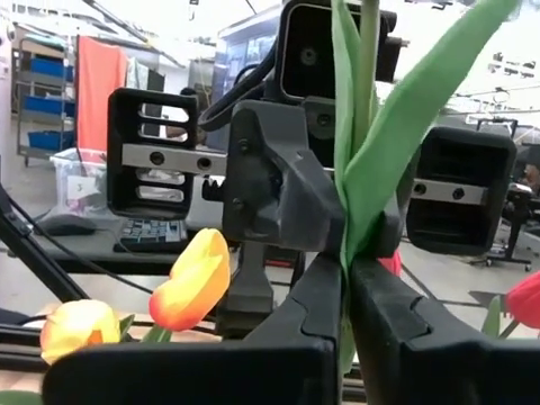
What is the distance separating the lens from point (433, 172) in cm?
17.4

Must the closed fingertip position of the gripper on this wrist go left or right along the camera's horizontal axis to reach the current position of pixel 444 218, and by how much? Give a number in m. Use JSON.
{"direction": "right", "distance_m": 0.071}

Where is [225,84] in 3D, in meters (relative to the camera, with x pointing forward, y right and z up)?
(1.233, -0.144, 0.393)

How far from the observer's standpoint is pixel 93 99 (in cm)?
408.9

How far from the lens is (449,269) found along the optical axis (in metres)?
3.878

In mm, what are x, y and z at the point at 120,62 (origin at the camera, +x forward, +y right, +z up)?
(4201, -1636, 1554)

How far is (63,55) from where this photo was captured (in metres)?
4.828

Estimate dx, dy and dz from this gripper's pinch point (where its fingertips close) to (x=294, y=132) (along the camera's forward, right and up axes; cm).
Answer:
(4.8, -1.2, 4.9)

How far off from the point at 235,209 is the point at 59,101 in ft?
18.616

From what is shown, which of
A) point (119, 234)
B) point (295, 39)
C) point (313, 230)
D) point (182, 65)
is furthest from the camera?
point (182, 65)

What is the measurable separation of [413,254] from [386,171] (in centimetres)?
451.1

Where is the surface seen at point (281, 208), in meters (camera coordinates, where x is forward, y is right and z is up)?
(0.143, 0.005, -0.002)

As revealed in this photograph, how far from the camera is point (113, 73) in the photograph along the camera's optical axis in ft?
13.671

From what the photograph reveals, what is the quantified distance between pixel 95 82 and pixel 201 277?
445.8cm

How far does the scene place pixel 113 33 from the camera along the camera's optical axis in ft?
15.630

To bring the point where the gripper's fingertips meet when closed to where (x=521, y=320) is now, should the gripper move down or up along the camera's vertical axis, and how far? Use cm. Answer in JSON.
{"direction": "down", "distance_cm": 7.0}

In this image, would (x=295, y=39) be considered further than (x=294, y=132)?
Yes

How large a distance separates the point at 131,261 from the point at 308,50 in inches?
28.14

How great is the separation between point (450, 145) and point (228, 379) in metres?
0.169

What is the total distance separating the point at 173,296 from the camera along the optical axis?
0.201m

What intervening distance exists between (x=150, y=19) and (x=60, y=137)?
1932 mm

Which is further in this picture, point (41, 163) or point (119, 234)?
point (41, 163)

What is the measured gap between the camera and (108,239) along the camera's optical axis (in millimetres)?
882

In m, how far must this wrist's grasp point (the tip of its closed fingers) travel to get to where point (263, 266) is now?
0.446

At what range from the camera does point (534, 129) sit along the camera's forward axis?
14.205ft

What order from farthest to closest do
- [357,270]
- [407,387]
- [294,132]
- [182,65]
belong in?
[182,65] > [294,132] > [357,270] > [407,387]

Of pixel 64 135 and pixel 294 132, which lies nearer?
pixel 294 132
